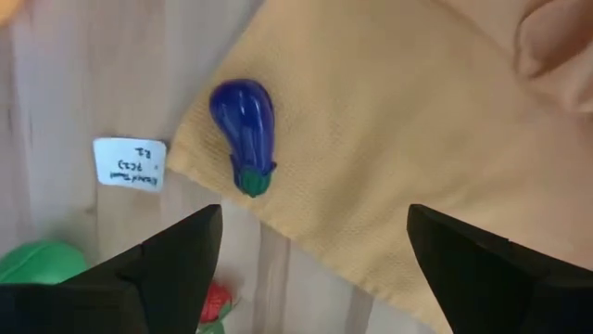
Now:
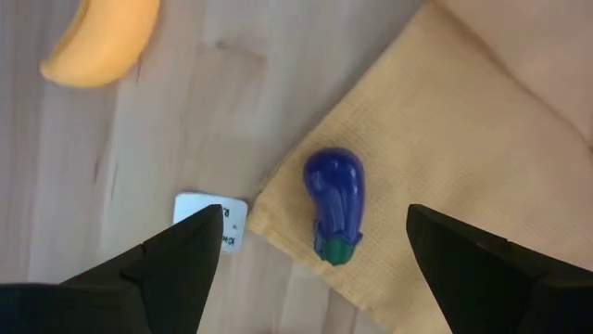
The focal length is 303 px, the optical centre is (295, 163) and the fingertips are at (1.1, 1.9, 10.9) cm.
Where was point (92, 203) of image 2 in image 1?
[13, 153]
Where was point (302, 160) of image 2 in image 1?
[209, 95]
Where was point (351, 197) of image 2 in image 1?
[258, 127]
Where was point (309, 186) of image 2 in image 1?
[217, 119]
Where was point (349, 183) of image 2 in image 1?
[255, 113]
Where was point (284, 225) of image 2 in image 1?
[203, 162]
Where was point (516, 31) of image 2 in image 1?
out of view
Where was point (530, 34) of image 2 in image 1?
out of view
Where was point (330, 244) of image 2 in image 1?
[245, 176]
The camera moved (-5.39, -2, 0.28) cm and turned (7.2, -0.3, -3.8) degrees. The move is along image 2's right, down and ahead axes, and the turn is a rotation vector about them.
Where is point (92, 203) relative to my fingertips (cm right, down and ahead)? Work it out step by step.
Match in image 1: (13, 153)
Lens distortion: small
Corrected for the turn = (13, 153) rotated by (-7.2, 0.3, 3.8) degrees = (16, 173)
Shift in x = 16 − 92 = -76 px
Pixels from centre = 16 − 295 = -279 px
Depth = (focal length × move right − pixels from centre × move ahead) ÷ shift = (303 × (-5.39) − (-279) × 0.28) ÷ (-76) = (-1633.17 − (-78.12)) ÷ (-76) = -1555.05 ÷ (-76) = 20.5 cm
Right of the camera = (x − centre x) × depth ÷ focal length = (92 − 295) × 20.5 ÷ 303 = -13.7 cm
Down from the camera = (y − centre y) × depth ÷ focal length = (203 − 163) × 20.5 ÷ 303 = 2.7 cm
From the fingertips = (right, down, depth) − fingertips = (-13.7, 2.7, 20.5) − (1.1, 1.9, 10.9) = (-14.8, 0.8, 9.6) cm
Between the fingers? no
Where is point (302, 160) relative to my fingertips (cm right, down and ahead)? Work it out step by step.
Match in image 1: (209, 95)
Lens distortion: small
Corrected for the turn = (209, 95) rotated by (-7.2, 0.3, 3.8) degrees = (216, 129)
Shift in x = 216 − 302 = -86 px
Pixels from centre = 216 − 295 = -79 px
Depth = (focal length × move right − pixels from centre × move ahead) ÷ shift = (303 × (-5.39) − (-79) × 0.28) ÷ (-86) = (-1633.17 − (-22.12)) ÷ (-86) = -1611.05 ÷ (-86) = 18.7 cm
Right of the camera = (x − centre x) × depth ÷ focal length = (302 − 295) × 18.7 ÷ 303 = 0.4 cm
Down from the camera = (y − centre y) × depth ÷ focal length = (160 − 163) × 18.7 ÷ 303 = -0.2 cm
From the fingertips = (right, down, depth) − fingertips = (0.4, -0.2, 18.7) − (1.1, 1.9, 10.9) = (-0.7, -2.1, 7.8) cm
Between the fingers? no
